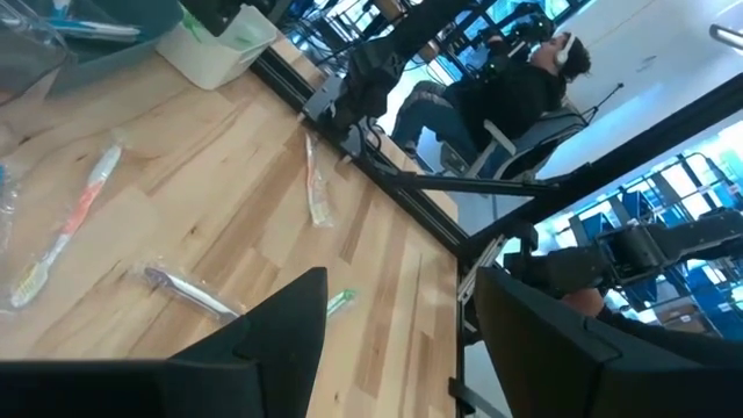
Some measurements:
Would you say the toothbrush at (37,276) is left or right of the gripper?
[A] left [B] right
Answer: [A]
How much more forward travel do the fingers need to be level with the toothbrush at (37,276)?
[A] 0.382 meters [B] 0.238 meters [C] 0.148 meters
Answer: [C]
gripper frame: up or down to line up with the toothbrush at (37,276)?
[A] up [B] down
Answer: [B]
